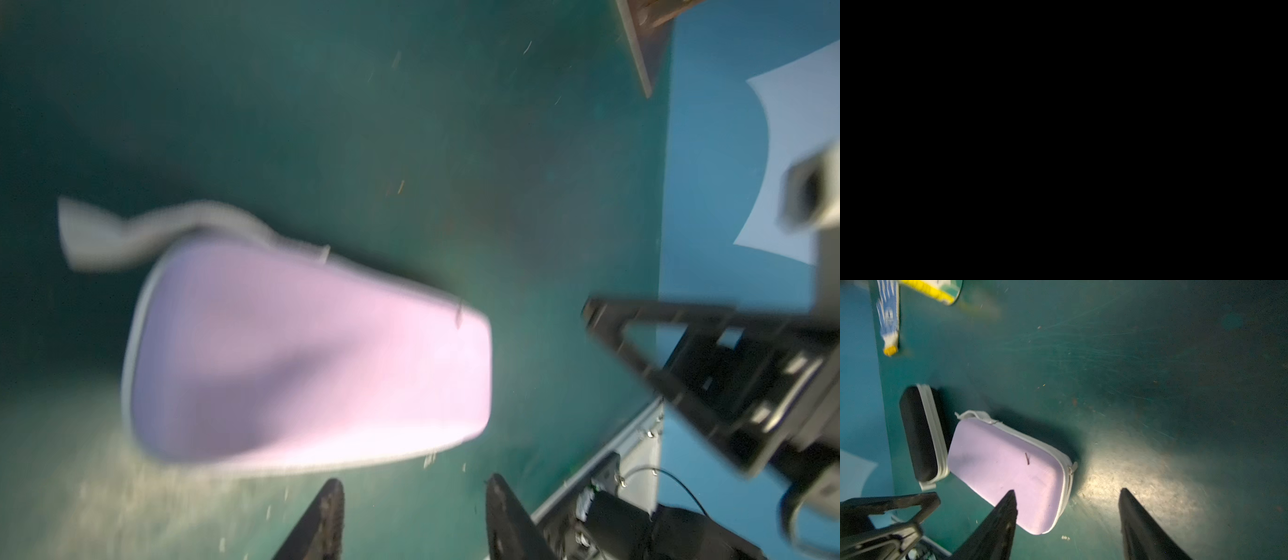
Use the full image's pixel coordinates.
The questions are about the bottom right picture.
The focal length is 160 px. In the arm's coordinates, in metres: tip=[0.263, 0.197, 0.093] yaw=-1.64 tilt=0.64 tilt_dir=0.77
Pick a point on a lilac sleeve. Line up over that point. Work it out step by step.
Lilac sleeve: pixel (1009, 472)
Where the gripper would land: (1103, 459)
Gap right in the picture ≈ -0.090 m
Gap up in the picture ≈ -0.014 m
Picture right, in the arm's axes = (cos(yaw), sin(yaw)) = (cos(-1.64), sin(-1.64)) = (-0.069, -0.998)
Picture up, in the arm's axes = (-sin(yaw), cos(yaw)) = (0.998, -0.069)
Move = gap right × picture right + gap up × picture up = -0.090 × (-0.069, -0.998) + (-0.014) × (0.998, -0.069) = (-0.008, 0.091) m
Target = tip + move = (0.263, 0.197) + (-0.008, 0.091) = (0.255, 0.288) m
Distance to move = √((-0.008)² + 0.091²) = 0.091 m
Lined up already (within 0.02 m)? 0.091 ≥ 0.02, so no
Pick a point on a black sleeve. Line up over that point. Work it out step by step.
Black sleeve: pixel (917, 435)
Where the gripper would land: (1103, 459)
Gap right in the picture ≈ -0.332 m
Gap up in the picture ≈ -0.002 m
Picture right, in the arm's axes = (cos(yaw), sin(yaw)) = (cos(-1.64), sin(-1.64)) = (-0.069, -0.998)
Picture up, in the arm's axes = (-sin(yaw), cos(yaw)) = (0.998, -0.069)
Move = gap right × picture right + gap up × picture up = -0.332 × (-0.069, -0.998) + (-0.002) × (0.998, -0.069) = (0.021, 0.331) m
Target = tip + move = (0.263, 0.197) + (0.021, 0.331) = (0.284, 0.528) m
Distance to move = √(0.021² + 0.331²) = 0.332 m
Lined up already (within 0.02 m)? 0.332 ≥ 0.02, so no
